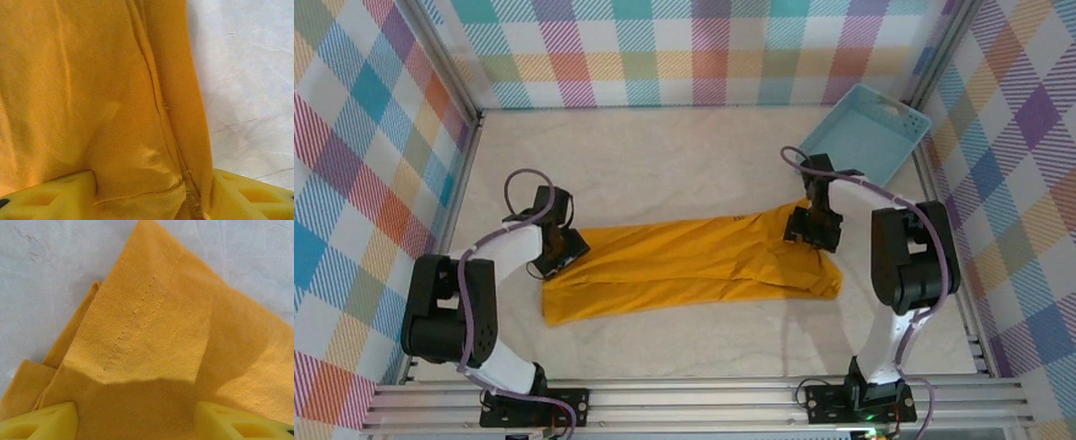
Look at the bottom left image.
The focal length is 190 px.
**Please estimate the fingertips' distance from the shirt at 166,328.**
0.043 meters

